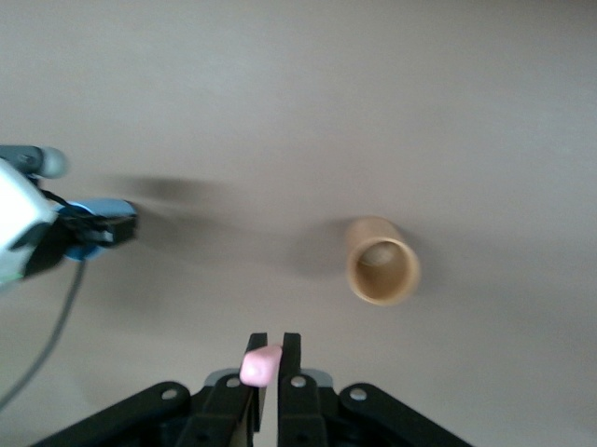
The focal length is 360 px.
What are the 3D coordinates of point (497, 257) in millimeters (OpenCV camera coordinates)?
(291, 48, 530)

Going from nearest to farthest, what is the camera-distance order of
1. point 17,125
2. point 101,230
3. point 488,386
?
1. point 101,230
2. point 17,125
3. point 488,386

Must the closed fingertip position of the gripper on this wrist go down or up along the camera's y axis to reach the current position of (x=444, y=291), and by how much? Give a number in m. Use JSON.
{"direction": "down", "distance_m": 0.041}

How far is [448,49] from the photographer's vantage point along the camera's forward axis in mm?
468

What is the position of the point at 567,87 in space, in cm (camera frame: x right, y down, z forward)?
(34.9, -18.1, 46.8)

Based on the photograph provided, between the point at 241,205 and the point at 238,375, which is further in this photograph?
the point at 241,205

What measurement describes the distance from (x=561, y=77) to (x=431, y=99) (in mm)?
165

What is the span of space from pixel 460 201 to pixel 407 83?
7.16 inches

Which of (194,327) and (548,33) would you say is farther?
(194,327)

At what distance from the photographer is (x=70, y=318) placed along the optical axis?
0.615 metres

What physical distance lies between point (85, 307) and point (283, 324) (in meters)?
0.339

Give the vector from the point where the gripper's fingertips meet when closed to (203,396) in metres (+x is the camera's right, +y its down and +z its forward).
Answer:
(-0.020, -0.004, -0.048)

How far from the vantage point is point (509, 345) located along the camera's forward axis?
22.14 inches

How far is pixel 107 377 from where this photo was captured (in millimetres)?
639

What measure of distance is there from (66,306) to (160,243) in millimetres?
215

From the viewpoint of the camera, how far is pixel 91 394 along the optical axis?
65.1 centimetres

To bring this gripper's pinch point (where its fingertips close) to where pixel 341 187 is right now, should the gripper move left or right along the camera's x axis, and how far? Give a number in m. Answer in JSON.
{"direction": "right", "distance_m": 0.070}

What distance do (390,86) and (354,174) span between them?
0.128 m

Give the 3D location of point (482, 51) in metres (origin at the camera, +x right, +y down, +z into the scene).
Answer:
(0.237, -0.226, 0.466)

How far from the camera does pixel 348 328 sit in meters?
0.578

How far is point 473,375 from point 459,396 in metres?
0.044

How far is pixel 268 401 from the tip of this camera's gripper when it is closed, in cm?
53.2

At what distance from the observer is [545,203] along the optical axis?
50.6 centimetres

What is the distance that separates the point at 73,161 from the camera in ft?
1.795

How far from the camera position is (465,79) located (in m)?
0.476

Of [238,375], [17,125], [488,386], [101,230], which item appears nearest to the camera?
[238,375]

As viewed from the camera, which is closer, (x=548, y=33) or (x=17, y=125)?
(x=548, y=33)
